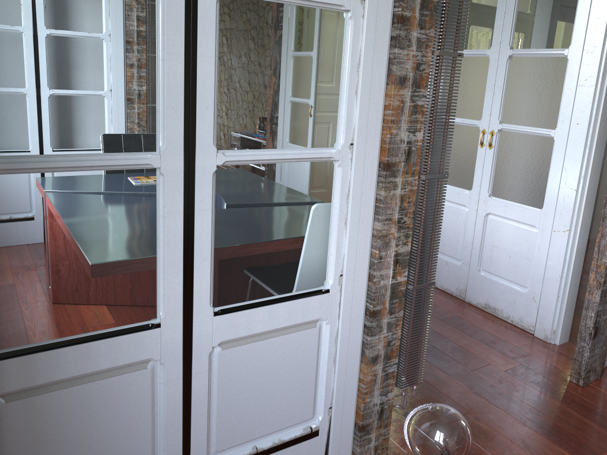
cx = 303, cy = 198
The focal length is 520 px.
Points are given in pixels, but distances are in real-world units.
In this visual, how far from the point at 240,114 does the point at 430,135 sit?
2.20 ft

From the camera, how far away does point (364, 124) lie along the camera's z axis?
1598 millimetres

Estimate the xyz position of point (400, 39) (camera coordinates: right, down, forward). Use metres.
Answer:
(0.29, -0.48, 1.59)

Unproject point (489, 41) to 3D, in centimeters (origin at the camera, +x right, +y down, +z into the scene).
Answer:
(113, -96, 319)

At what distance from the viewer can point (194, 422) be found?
59.8 inches

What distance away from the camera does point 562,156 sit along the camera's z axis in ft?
9.31

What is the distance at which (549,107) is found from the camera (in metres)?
2.89

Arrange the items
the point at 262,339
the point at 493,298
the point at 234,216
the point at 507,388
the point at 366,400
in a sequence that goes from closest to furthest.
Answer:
1. the point at 234,216
2. the point at 262,339
3. the point at 366,400
4. the point at 507,388
5. the point at 493,298

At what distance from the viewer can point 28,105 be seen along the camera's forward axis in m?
1.13

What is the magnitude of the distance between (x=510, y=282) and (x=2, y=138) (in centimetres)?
289

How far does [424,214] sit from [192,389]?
3.03ft

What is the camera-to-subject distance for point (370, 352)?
182cm

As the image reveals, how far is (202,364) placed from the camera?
4.89ft

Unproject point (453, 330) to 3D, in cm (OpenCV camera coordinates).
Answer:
(87, 77, 306)

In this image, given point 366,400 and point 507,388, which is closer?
point 366,400

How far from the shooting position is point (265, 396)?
5.43 ft

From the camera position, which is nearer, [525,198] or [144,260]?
[144,260]

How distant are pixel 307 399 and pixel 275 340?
0.93ft

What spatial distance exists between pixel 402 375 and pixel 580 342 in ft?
3.85

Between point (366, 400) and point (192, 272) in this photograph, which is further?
point (366, 400)

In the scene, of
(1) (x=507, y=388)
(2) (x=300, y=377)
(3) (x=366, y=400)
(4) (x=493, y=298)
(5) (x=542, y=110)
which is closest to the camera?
(2) (x=300, y=377)

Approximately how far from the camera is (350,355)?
5.86ft

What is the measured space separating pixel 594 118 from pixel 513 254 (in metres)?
0.91
